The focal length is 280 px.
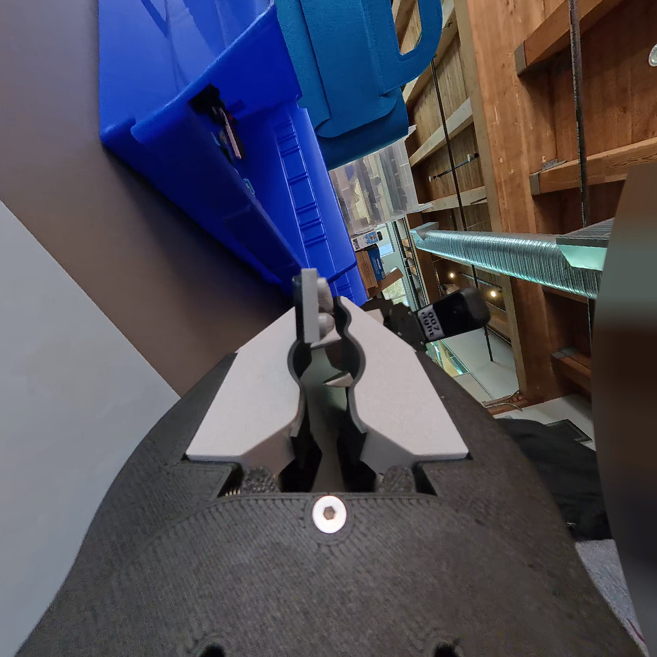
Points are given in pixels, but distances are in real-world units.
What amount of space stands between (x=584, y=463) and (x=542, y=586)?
40.6cm

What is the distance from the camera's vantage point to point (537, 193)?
3153mm

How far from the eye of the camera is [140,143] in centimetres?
13.5

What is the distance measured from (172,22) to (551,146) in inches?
171.93

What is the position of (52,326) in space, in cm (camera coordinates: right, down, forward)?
(-9.0, -0.1, 9.0)

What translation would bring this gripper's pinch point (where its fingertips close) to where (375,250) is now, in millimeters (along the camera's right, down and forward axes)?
(285, -452, 1505)

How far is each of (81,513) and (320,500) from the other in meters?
0.080

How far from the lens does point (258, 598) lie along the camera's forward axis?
41mm

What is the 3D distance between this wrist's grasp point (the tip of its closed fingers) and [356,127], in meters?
0.447

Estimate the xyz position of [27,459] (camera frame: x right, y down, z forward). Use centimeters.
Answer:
(-8.0, 3.5, 7.4)

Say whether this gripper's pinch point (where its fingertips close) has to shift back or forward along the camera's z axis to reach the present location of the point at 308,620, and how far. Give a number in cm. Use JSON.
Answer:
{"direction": "back", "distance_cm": 11.3}

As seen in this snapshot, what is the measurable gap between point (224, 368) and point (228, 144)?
0.337 m

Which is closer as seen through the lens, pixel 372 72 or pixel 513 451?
pixel 513 451

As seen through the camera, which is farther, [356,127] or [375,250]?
[375,250]

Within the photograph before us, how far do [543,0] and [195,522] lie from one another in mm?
4663

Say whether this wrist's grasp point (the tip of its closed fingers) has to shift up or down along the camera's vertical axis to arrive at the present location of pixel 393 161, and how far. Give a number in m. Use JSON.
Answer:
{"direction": "up", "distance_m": 0.928}

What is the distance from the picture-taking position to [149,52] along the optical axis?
5.25 inches

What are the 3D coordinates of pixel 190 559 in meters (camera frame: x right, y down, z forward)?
(-0.022, 0.038, 0.045)

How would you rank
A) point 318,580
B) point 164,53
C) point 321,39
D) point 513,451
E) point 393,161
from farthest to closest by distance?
point 393,161
point 321,39
point 164,53
point 513,451
point 318,580

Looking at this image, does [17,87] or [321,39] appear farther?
[321,39]

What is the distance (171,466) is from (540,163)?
441.1cm

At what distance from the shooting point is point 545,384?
13.005ft

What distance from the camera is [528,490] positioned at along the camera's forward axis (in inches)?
2.26

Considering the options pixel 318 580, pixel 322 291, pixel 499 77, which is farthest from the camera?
pixel 499 77

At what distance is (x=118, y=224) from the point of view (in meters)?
0.132

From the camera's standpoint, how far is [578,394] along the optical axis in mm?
3856

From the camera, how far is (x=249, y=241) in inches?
7.97
